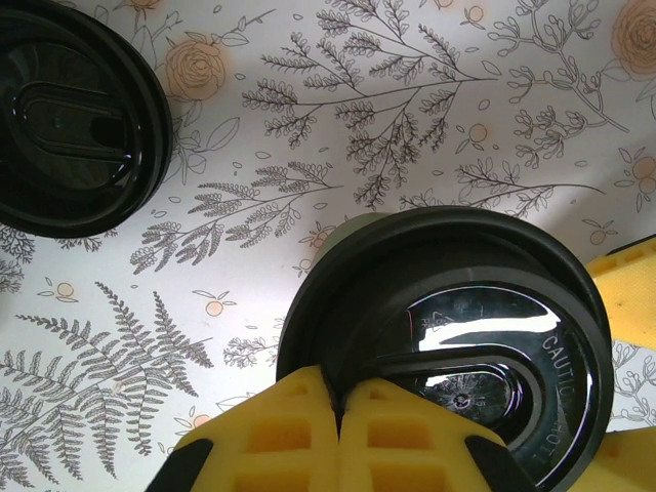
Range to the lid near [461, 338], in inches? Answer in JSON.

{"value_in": 3.6}

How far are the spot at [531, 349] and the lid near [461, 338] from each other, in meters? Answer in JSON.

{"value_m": 0.018}

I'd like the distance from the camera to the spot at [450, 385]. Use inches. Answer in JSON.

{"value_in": 3.7}

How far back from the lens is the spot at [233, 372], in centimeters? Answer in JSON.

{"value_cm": 21.4}

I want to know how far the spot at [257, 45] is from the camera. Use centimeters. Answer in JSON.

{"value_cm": 18.3}

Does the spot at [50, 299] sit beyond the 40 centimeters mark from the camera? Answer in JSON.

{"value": false}

